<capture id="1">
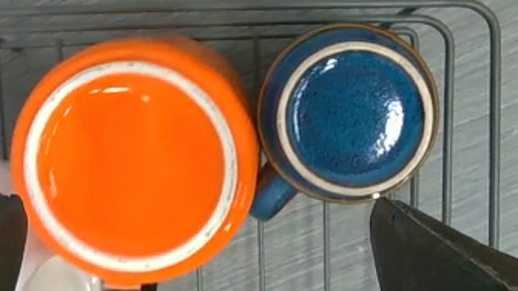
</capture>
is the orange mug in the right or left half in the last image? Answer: left
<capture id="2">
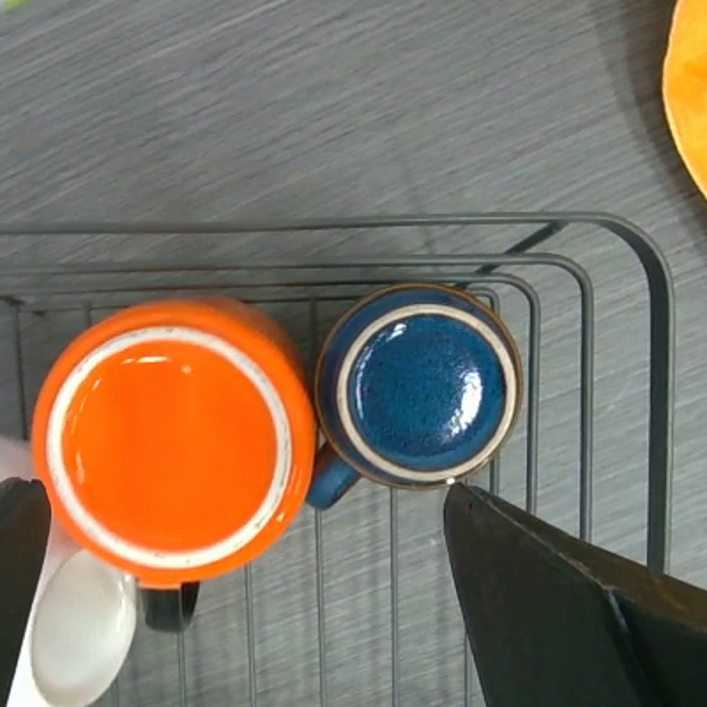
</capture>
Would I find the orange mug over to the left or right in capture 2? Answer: left
